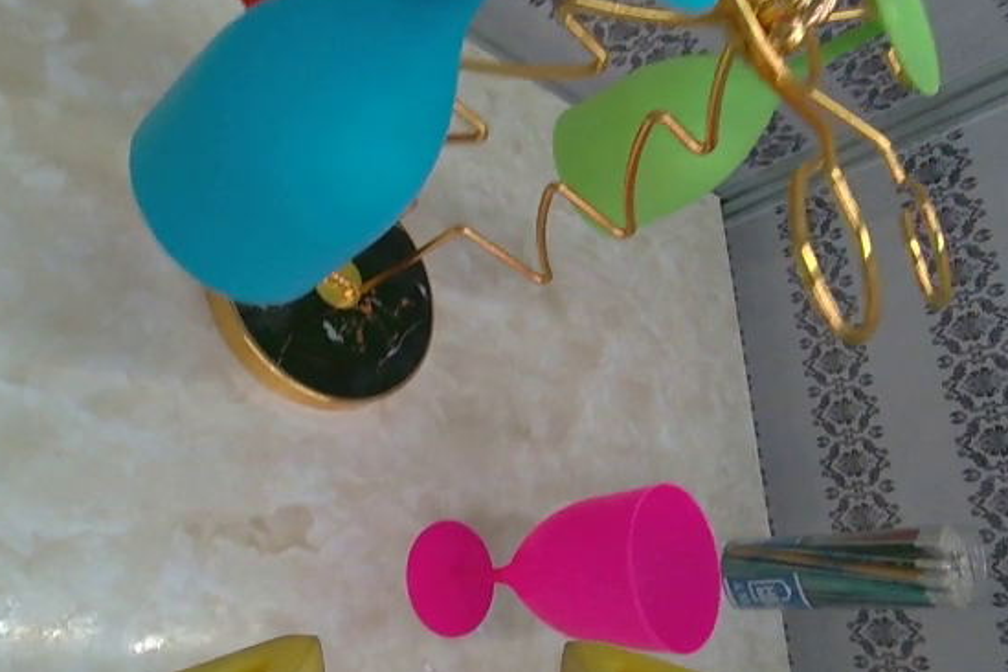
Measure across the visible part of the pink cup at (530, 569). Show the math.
Real span ≈ 18.4 cm
Edge pixels: (408, 569), (718, 569)
Span in the image = 718 − 408 = 310 px
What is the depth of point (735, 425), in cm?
78.1
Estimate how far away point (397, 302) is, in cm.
47.0
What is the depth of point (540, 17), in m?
0.646
